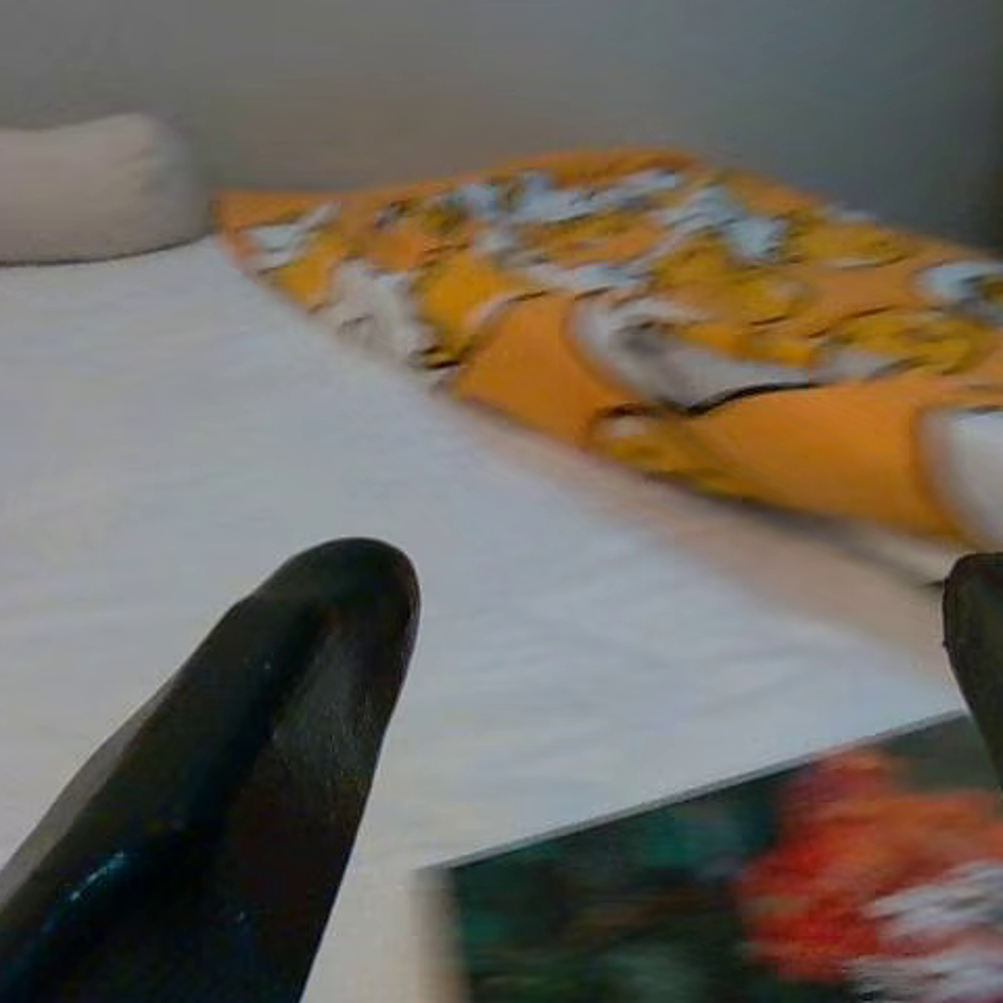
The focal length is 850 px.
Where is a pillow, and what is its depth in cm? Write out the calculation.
Location: (109, 187)
Edges: (66, 127), (76, 261)
Apparent size = sqrt((76 - 66)^2 + (261 - 127)^2) = 134 px
Actual size ≈ 14.0 cm
Depth = focal length * actual size / apparent size = 850 * 14.0 / 134 = 88.8 cm
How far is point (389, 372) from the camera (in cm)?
62.4
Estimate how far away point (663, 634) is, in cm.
36.6
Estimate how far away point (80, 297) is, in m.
0.799
